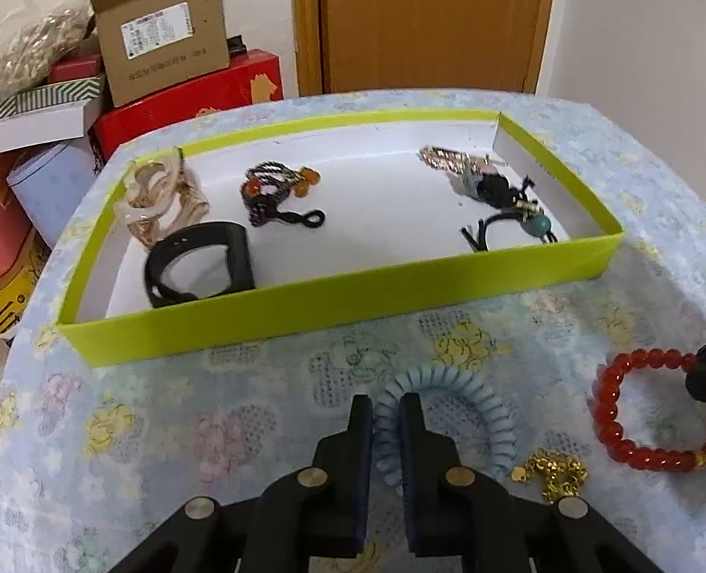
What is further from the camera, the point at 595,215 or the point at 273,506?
the point at 595,215

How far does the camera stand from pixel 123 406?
5.22 inches

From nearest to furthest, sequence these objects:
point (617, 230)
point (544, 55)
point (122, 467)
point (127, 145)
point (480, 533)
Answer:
point (480, 533) → point (122, 467) → point (617, 230) → point (127, 145) → point (544, 55)

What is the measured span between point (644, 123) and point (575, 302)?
1.207 m

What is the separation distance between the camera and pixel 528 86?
1.125m

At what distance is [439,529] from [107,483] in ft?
0.428

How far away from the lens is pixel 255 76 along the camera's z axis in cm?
64.0

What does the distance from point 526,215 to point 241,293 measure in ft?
0.517

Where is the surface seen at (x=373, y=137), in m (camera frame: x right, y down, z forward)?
(0.013, -0.106, 0.246)

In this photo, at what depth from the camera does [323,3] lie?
2.254ft

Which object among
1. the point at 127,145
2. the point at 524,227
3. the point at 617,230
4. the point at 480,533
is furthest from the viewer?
the point at 127,145

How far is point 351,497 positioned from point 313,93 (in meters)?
0.978

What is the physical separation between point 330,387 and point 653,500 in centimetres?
14.3

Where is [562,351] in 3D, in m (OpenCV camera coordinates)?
(0.092, 0.028, 0.141)

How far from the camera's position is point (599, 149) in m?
0.283

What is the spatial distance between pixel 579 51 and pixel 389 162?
51.51 inches

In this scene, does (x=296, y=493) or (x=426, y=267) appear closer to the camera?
(x=296, y=493)

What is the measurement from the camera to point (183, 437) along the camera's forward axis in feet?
0.407

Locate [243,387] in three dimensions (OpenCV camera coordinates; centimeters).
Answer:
(-4.4, 4.0, 13.9)

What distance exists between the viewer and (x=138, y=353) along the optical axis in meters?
0.143

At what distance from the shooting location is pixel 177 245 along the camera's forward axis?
0.574ft

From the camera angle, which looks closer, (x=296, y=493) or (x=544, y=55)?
(x=296, y=493)

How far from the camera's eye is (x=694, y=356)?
0.369 feet
